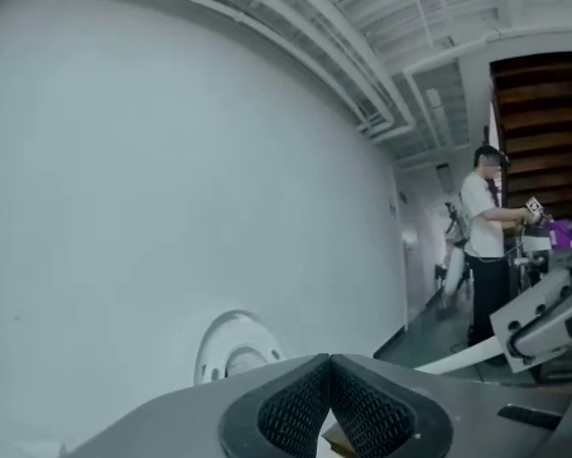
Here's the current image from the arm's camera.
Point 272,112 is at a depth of 105.8 cm.
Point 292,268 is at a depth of 94.6 cm.
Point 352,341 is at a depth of 113.2 cm.
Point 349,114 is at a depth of 169.3 cm.
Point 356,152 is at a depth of 163.7 cm.
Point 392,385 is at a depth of 5.4 cm.
